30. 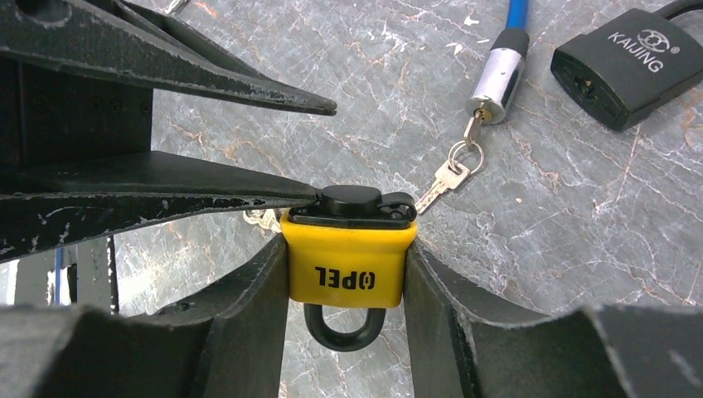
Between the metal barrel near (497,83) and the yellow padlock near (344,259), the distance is 0.149 m.
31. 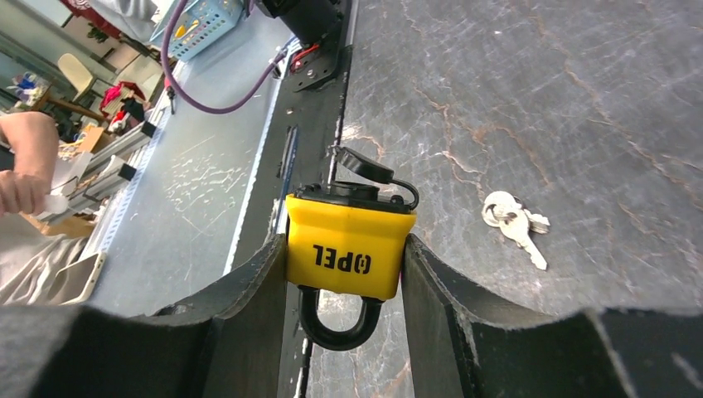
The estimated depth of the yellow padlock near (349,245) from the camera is 0.130 m.
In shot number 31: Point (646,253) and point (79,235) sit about 0.929 m from each other.
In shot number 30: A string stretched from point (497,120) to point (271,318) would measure 0.179 m.
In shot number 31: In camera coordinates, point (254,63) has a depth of 0.597 m.
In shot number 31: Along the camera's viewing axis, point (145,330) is 0.043 m out.
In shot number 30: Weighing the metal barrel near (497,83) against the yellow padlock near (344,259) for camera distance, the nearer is the yellow padlock.
